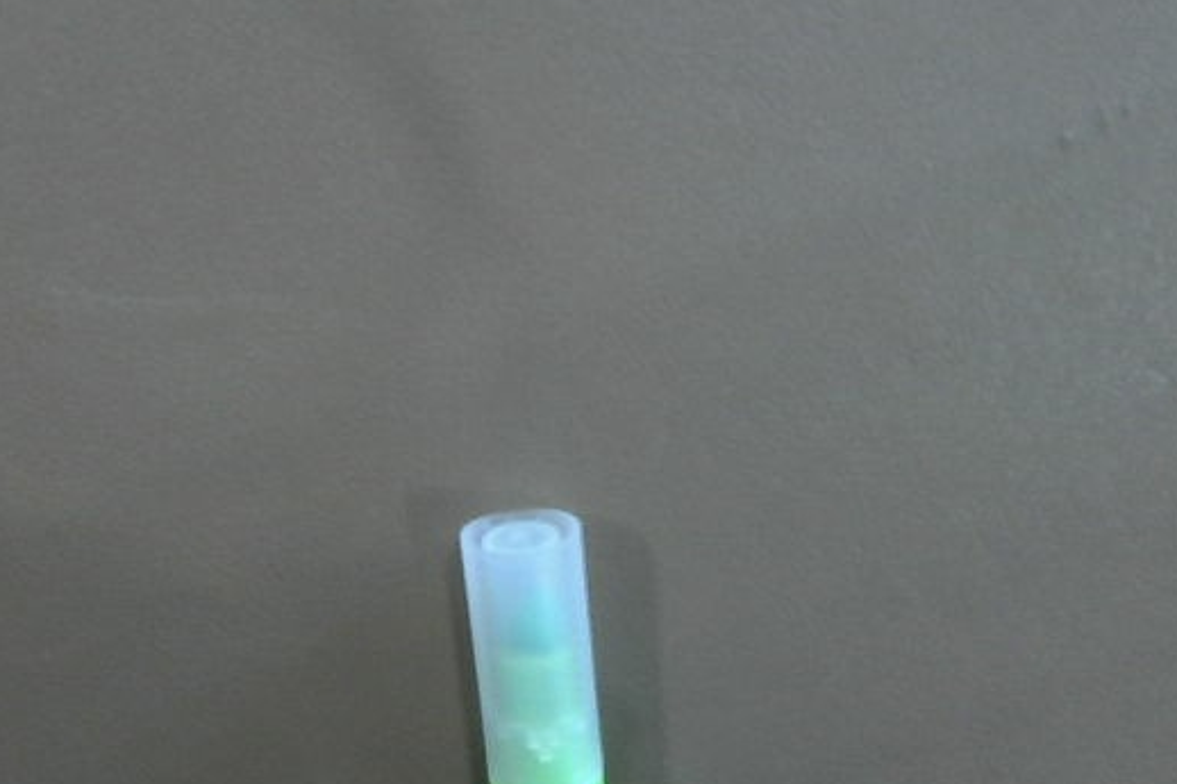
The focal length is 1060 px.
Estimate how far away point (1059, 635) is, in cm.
14.9
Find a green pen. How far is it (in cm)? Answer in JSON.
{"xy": [521, 555], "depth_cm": 13.4}
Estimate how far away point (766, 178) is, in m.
0.135
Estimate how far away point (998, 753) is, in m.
0.153
